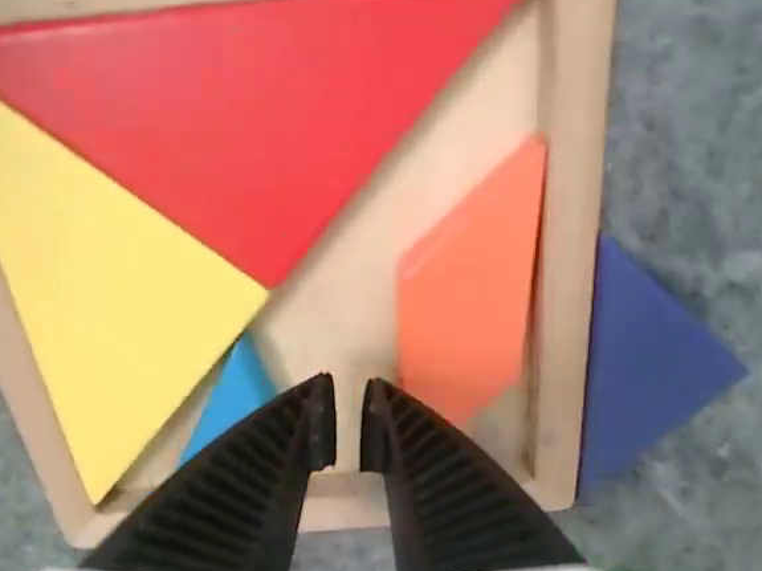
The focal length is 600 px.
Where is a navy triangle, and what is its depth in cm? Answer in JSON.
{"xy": [650, 361], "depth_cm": 13.5}
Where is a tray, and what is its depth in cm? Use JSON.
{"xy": [570, 182], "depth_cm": 11.9}
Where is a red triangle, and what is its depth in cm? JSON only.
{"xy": [253, 115], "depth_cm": 11.2}
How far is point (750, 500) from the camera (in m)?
0.161
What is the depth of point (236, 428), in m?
0.106
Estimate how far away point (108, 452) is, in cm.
14.3
